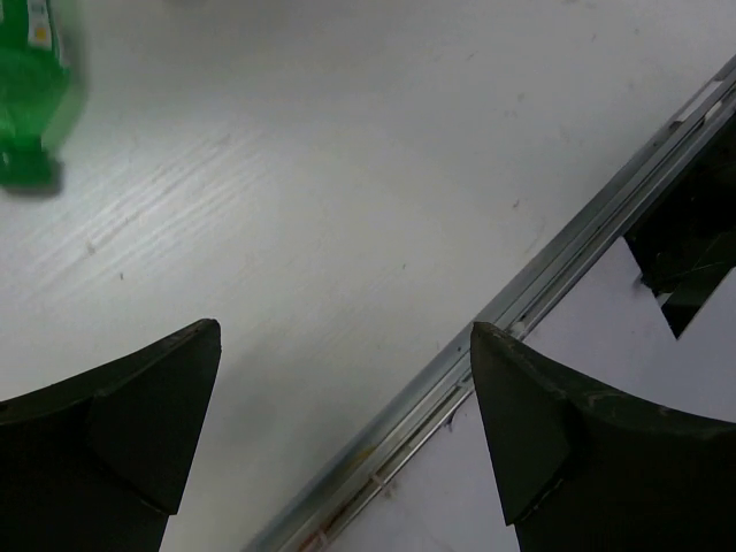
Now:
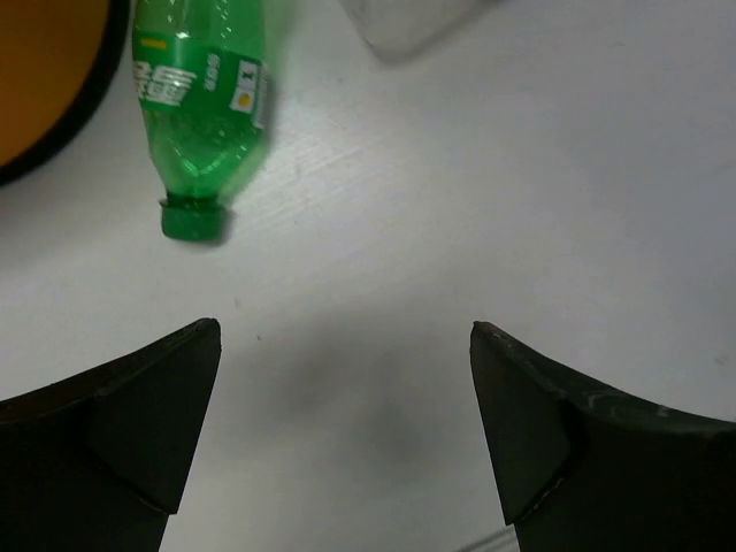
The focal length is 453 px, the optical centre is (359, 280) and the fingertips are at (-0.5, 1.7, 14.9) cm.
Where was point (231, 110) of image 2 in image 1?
[31, 46]
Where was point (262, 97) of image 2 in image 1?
[59, 32]
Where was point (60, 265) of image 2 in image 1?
out of view
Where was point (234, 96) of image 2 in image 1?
[29, 26]
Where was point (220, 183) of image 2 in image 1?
[40, 126]
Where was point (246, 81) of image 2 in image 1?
[38, 12]
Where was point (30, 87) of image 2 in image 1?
out of view
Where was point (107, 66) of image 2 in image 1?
out of view
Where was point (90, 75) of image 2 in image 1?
out of view
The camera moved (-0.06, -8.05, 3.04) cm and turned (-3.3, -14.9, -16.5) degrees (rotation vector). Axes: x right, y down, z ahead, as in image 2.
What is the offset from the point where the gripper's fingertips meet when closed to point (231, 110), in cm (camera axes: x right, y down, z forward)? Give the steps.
Match in image 1: (31, 46)
Lens distortion: small
Without the rotation = (31, 46) rotated by (3.3, 14.9, 16.5) degrees = (248, -19)
Shift in y = -19 - 110 = -129 px
Pixels from centre = -19 - 280 = -299 px
Depth = (focal length × move down - pixels from centre × move ahead) / shift = (453 × (-8.05) - (-299) × 3.04) / (-129) = (-3646.65 - (-908.96)) / (-129) = -2737.69 / (-129) = 21.2 cm
Right of the camera = (x - centre x) × depth / focal length = (231 - 359) × 21.2 / 453 = -6.0 cm
Down from the camera = (y - centre y) × depth / focal length = (110 - 280) × 21.2 / 453 = -8.0 cm
From the fingertips = (right, down, depth) - fingertips = (-6.0, -8.0, 21.2) - (-0.5, 1.7, 14.9) = (-5.5, -9.7, 6.3) cm
Would closing now pinch that exact spot? no
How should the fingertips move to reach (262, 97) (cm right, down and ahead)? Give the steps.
Match in image 1: (59, 32)
Lens distortion: small
Without the rotation = (59, 32) rotated by (3.3, 14.9, 16.5) degrees = (274, -29)
Shift in y = -29 - 97 = -126 px
Pixels from centre = -29 - 280 = -309 px
Depth = (focal length × move down - pixels from centre × move ahead) / shift = (453 × (-8.05) - (-309) × 3.04) / (-126) = (-3646.65 - (-939.36)) / (-126) = -2707.29 / (-126) = 21.5 cm
Right of the camera = (x - centre x) × depth / focal length = (262 - 359) × 21.5 / 453 = -4.6 cm
Down from the camera = (y - centre y) × depth / focal length = (97 - 280) × 21.5 / 453 = -8.7 cm
From the fingertips = (right, down, depth) - fingertips = (-4.6, -8.7, 21.5) - (-0.5, 1.7, 14.9) = (-4.1, -10.4, 6.6) cm
Would closing now pinch that exact spot? no
